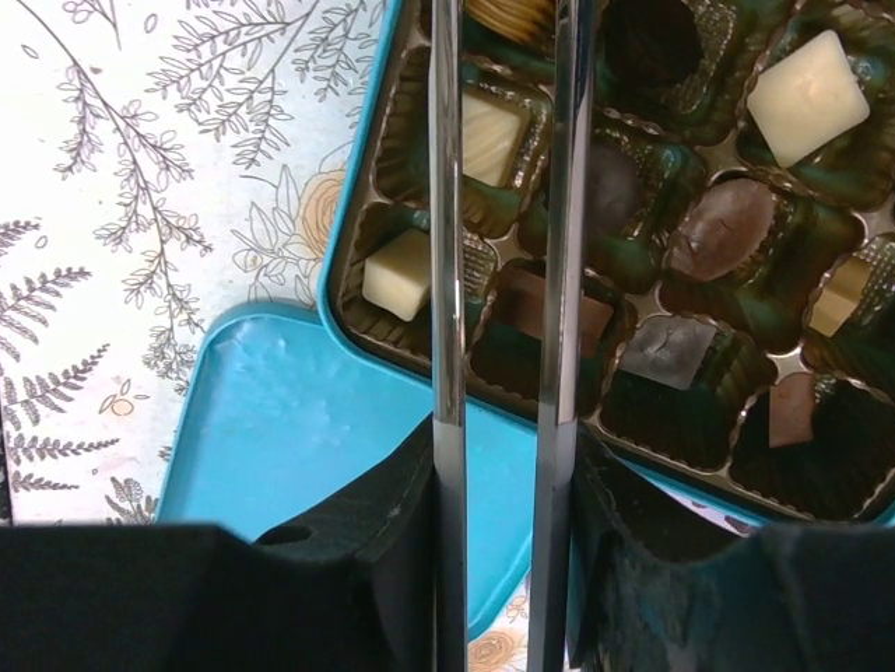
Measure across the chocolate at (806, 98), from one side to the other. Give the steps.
Physical span ≈ 2.6 cm
Opposite edges: (783, 59), (832, 139)
Span in the image = √((832 - 783)² + (139 - 59)²) = 94 px
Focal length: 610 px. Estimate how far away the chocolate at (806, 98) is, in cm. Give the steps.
Depth = focal length · physical span / span in the image = 610 · 2.6 / 94 = 16.9 cm
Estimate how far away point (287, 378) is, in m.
0.242
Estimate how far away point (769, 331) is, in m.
0.186
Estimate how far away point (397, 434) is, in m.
0.271
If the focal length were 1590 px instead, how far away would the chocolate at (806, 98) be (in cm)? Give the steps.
Depth = focal length · physical span / span in the image = 1590 · 2.6 / 94 = 44.0 cm
